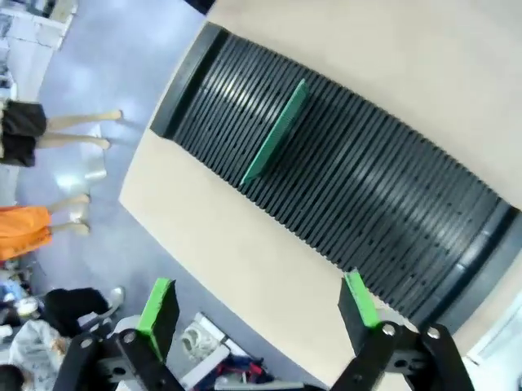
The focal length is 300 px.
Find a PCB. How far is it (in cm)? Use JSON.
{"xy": [276, 132], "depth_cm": 31.5}
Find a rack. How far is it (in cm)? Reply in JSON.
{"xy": [367, 211], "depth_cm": 31.5}
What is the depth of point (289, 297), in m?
0.374
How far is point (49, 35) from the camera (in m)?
2.172
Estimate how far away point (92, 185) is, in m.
1.959
